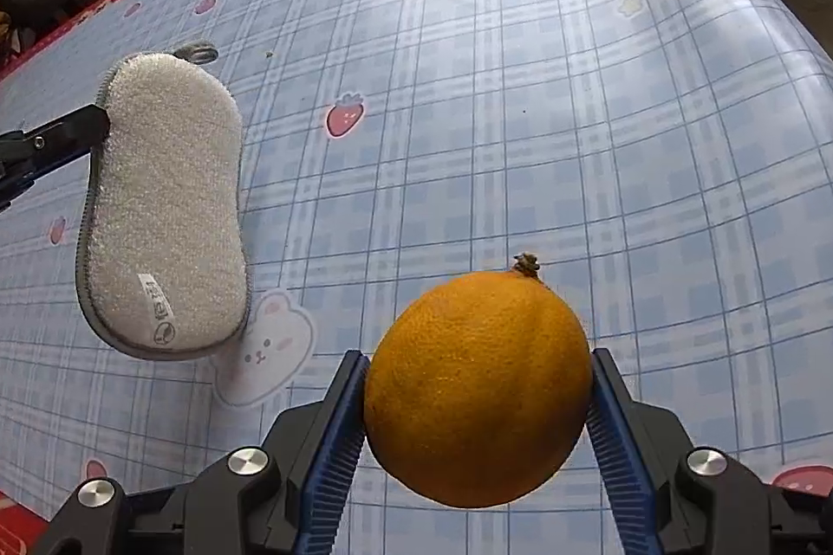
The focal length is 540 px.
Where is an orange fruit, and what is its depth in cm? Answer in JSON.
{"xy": [477, 388], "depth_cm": 9.4}
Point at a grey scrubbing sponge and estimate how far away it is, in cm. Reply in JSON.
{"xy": [159, 259], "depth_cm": 21.8}
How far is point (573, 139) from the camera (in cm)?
25.0
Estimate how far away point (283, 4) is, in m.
0.393
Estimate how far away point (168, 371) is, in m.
0.261
